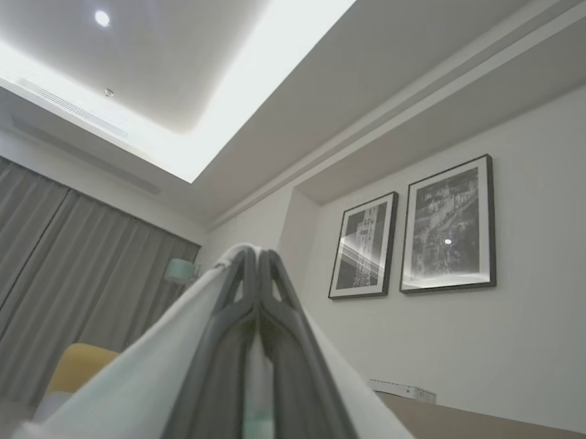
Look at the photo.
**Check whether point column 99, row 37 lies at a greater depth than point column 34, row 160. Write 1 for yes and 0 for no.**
0

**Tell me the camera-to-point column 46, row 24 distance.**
2.07 metres

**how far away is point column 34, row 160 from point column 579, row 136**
4.13 metres

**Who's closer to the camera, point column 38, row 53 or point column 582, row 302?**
point column 582, row 302

